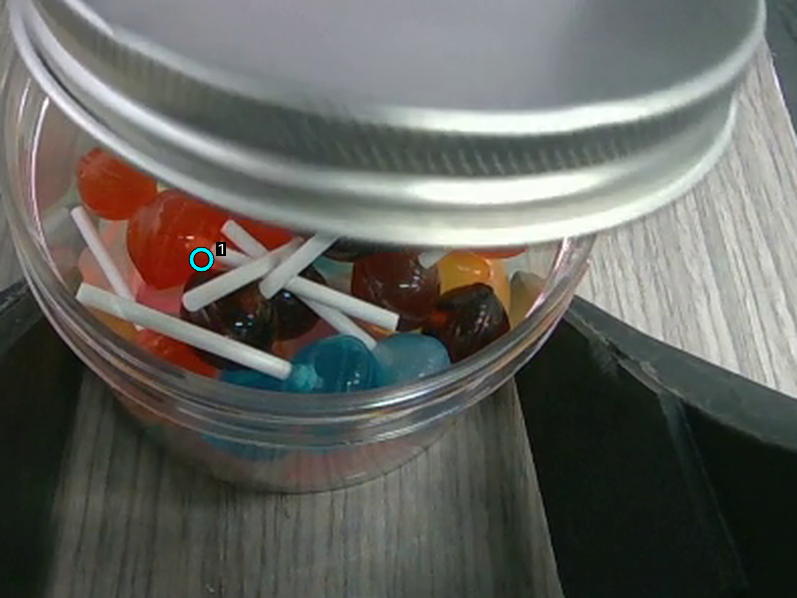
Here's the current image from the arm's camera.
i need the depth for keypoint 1 97 millimetres
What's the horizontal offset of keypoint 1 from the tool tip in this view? left by 11 millimetres
